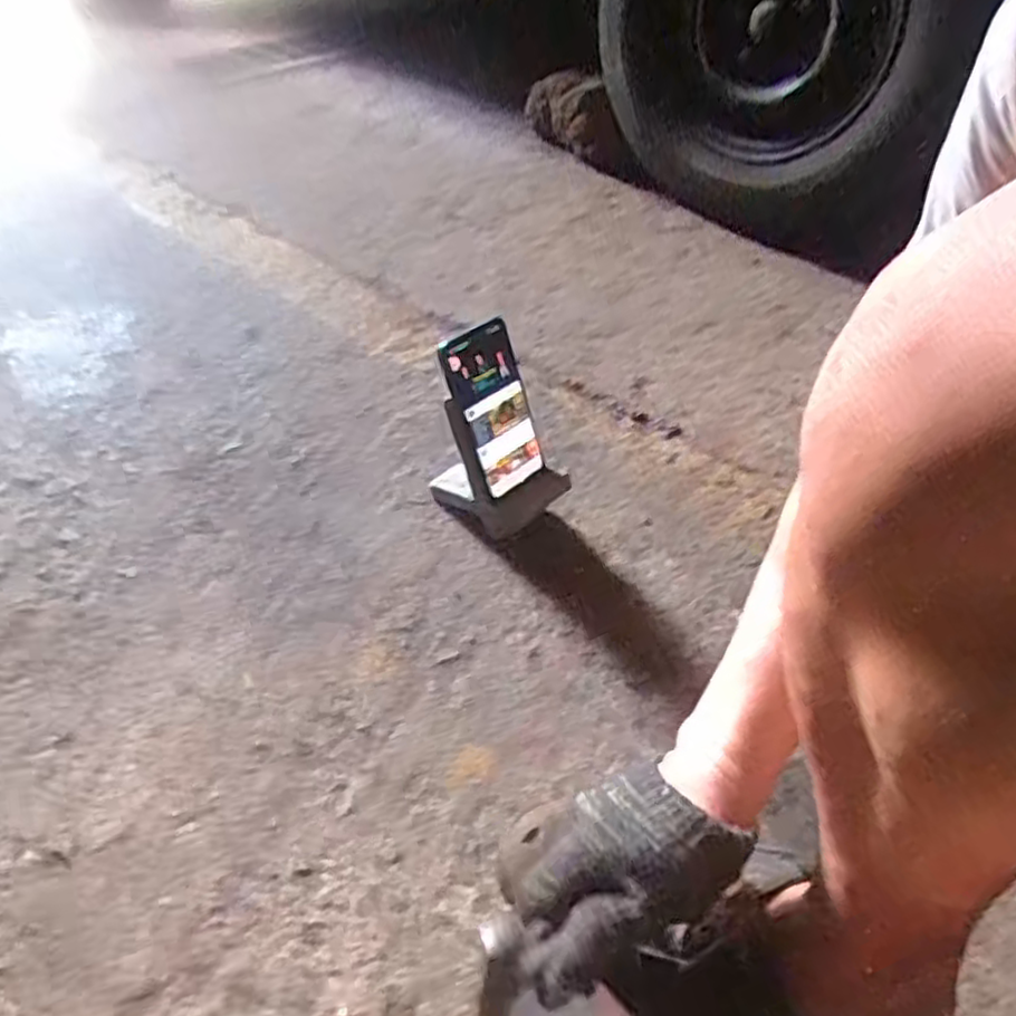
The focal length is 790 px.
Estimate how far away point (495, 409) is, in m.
0.725
